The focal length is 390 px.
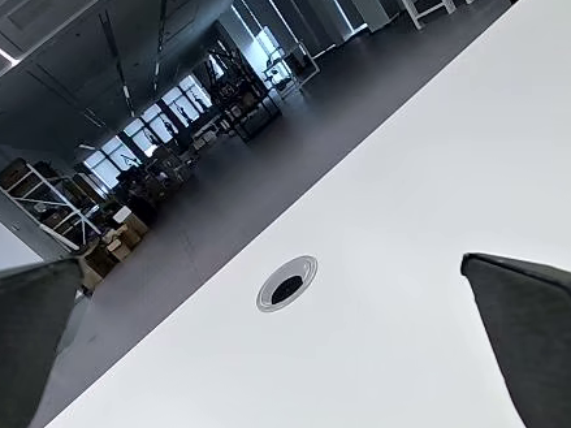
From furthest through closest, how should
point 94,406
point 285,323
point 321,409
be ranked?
point 94,406 > point 285,323 > point 321,409

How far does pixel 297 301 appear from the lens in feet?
1.116

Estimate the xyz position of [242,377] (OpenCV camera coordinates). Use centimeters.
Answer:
(-3.3, 12.5, 28.9)

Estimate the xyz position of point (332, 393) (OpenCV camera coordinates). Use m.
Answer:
(0.026, 0.101, 0.211)

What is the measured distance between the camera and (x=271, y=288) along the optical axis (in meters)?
0.400

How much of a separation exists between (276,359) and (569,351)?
9.59 inches

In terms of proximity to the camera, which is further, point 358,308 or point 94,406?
point 94,406

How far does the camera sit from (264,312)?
1.185 feet

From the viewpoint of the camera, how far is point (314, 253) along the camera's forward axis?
40.1cm

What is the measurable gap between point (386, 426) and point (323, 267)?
19.7cm

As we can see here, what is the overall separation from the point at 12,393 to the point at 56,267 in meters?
0.028

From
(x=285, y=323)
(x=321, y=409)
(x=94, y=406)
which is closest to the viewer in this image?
(x=321, y=409)

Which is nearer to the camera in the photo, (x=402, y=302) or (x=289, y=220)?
(x=402, y=302)

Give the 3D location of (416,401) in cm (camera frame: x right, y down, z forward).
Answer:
(6.1, 8.7, 17.2)

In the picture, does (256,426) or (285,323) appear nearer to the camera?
(256,426)

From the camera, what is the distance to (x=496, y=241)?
23.2cm

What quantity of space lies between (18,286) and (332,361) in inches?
7.67

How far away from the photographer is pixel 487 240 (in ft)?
0.786

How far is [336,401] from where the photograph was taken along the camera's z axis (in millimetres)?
204

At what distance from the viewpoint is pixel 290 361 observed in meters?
0.265

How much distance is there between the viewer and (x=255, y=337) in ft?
1.092

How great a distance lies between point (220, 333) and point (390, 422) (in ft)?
0.806

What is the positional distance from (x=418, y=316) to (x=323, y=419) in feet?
0.258
